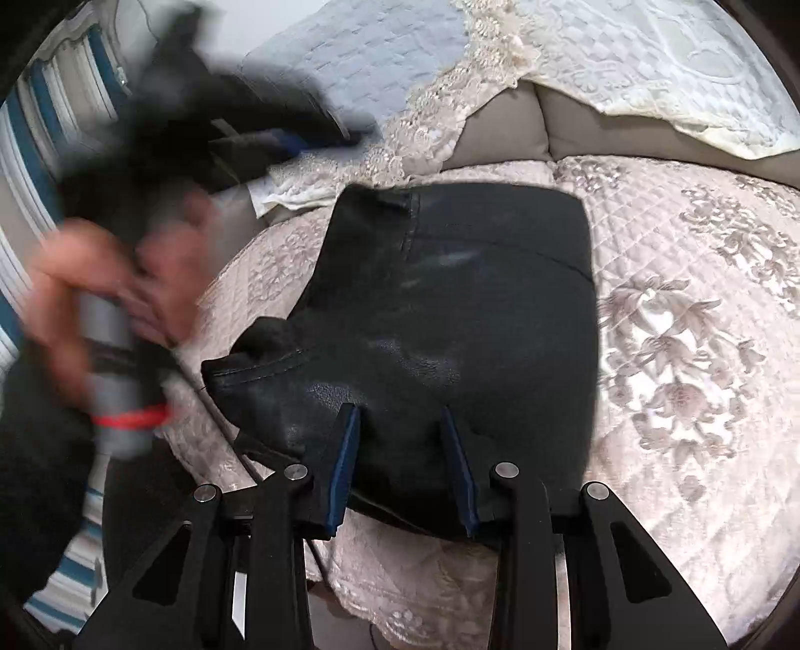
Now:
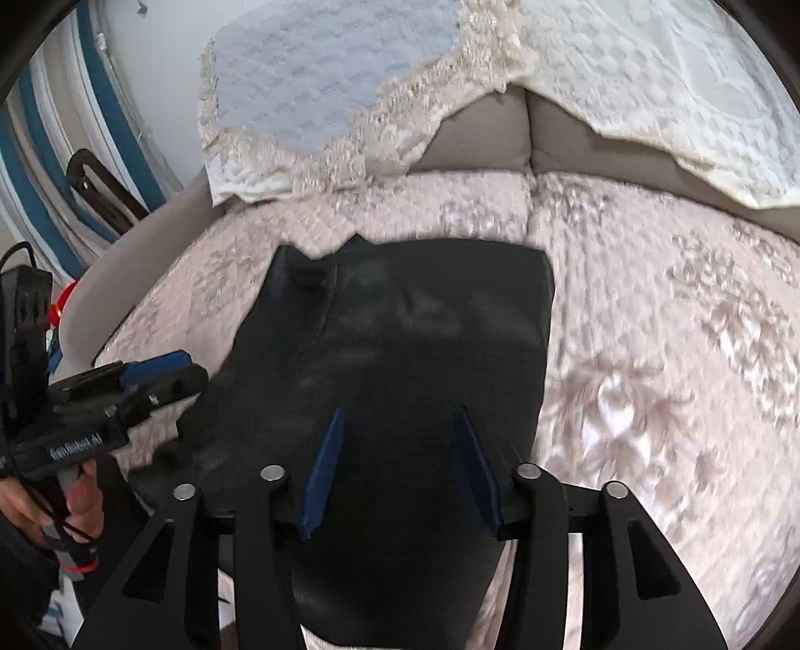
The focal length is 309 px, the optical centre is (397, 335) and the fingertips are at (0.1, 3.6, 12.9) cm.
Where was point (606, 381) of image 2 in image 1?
[643, 295]
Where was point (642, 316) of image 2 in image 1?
[664, 248]
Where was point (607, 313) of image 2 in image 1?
[633, 249]
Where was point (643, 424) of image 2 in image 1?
[683, 323]
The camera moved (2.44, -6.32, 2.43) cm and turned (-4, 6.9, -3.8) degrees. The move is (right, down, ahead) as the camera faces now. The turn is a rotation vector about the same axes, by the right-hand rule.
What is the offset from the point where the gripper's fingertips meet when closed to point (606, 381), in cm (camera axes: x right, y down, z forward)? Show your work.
Match in image 1: (643, 295)
Lens distortion: too large to triangulate
Depth by eye: about 17.4 cm
Right of the camera: about 14.2 cm
Down from the camera: about 3.1 cm
Offset = (right, down, depth) - fingertips = (14.2, 3.1, 17.4) - (0.1, 3.6, 12.9) = (14.1, -0.5, 4.5) cm
Would the fingertips close on that exact spot? no
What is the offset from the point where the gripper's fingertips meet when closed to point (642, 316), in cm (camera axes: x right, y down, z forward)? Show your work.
Match in image 1: (664, 248)
Lens distortion: too large to triangulate
Depth by eye: about 19.3 cm
Right of the camera: about 20.0 cm
Down from the camera: about -1.5 cm
Offset = (right, down, depth) - fingertips = (20.0, -1.5, 19.3) - (0.1, 3.6, 12.9) = (19.9, -5.1, 6.4) cm
Would the fingertips close on that exact spot? no
